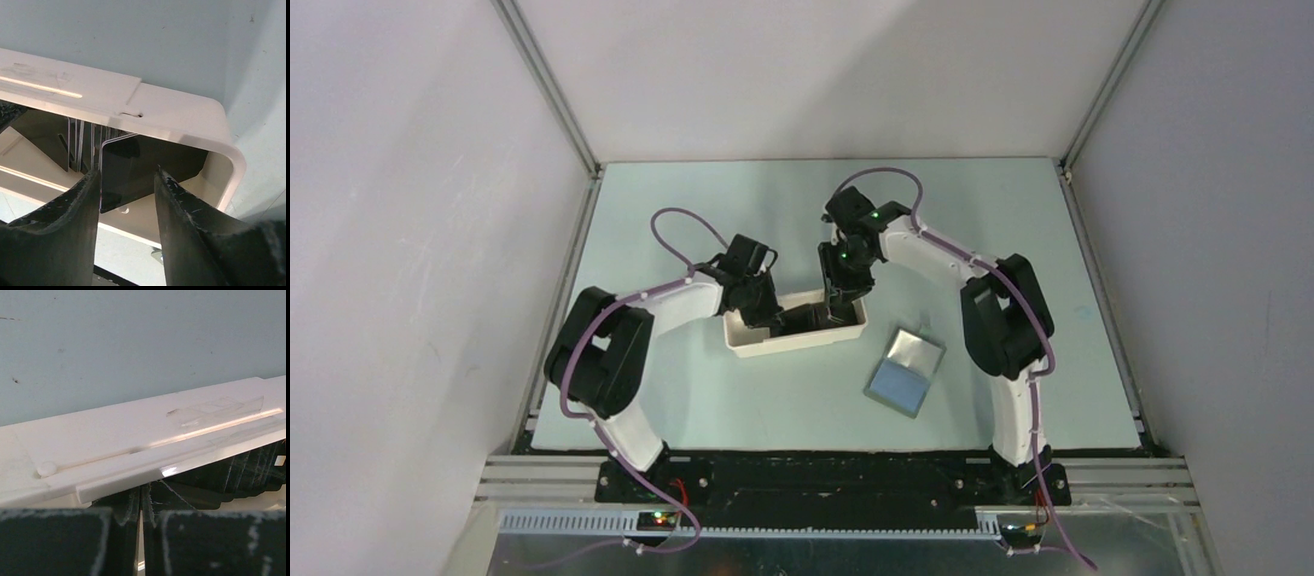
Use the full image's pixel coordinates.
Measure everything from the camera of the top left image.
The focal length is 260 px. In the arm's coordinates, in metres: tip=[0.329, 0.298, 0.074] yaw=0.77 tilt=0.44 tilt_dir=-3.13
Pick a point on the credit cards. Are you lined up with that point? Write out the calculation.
Credit cards: pixel (79, 143)
Spot straight below the gripper: (138, 153)
Offset right in the image ≈ -0.047 m
Offset up in the image ≈ -0.006 m (measured in the arm's xy plane; from this camera angle, the point appears above the landing spot)
Image right, in the arm's axes = (cos(yaw), sin(yaw)) = (cos(0.77), sin(0.77)) = (0.718, 0.696)
Image up, in the arm's axes = (-sin(yaw), cos(yaw)) = (-0.696, 0.718)
Move = offset right * image right + offset up * image up = -0.047 * (0.718, 0.696) + (-0.006) * (-0.696, 0.718) = (-0.030, -0.037) m
New position = tip + move = (0.329, 0.298) + (-0.030, -0.037) = (0.299, 0.261) m
Length of the move = sqrt((-0.030)^2 + (-0.037)^2) = 0.048 m
Lined up (within 0.02 m)? 0.048 >= 0.02, so no
